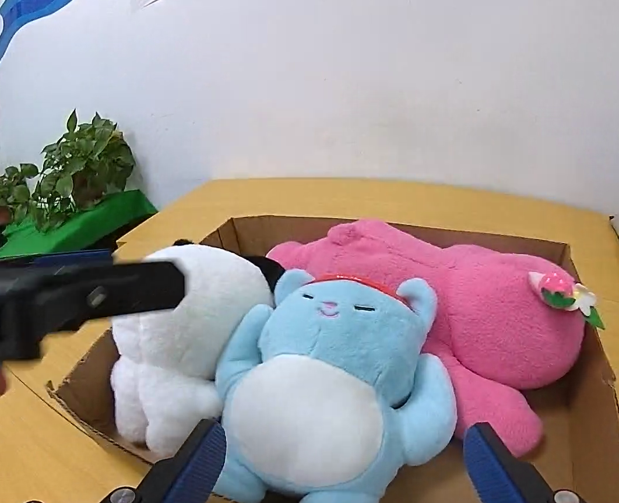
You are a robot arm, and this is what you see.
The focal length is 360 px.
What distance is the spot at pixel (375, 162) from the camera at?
About 86.9 cm

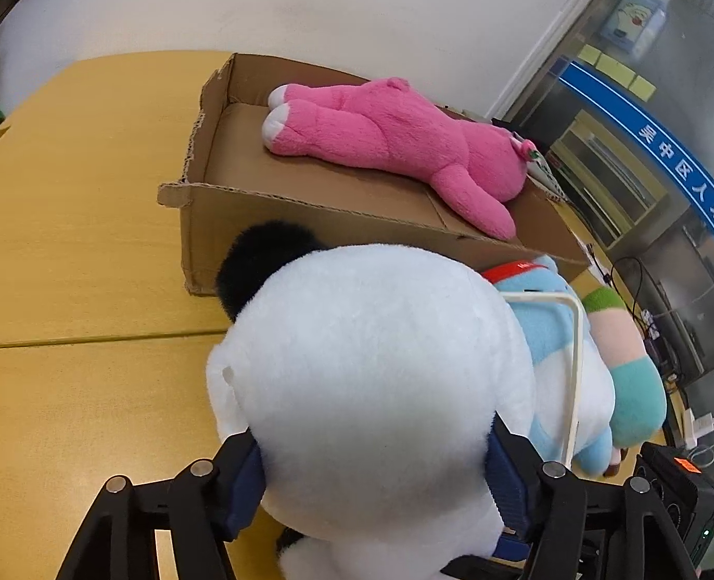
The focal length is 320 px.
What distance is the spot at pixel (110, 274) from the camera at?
About 16.6 cm

